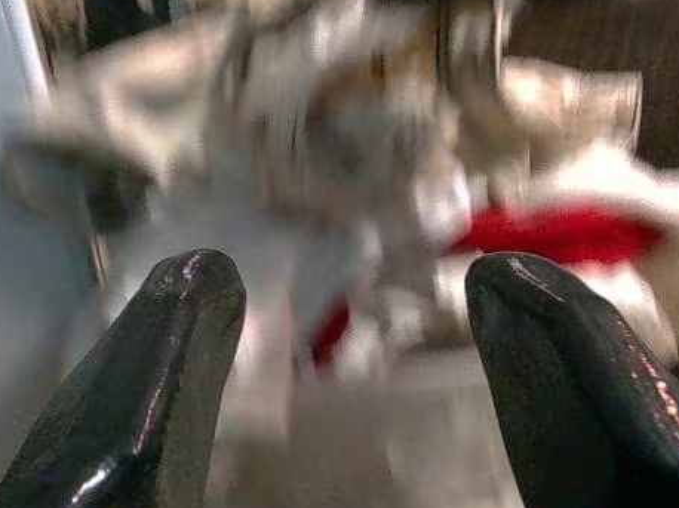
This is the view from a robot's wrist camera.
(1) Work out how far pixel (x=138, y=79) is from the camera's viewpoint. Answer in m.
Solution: about 0.341 m
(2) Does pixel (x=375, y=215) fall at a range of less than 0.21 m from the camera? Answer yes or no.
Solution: no
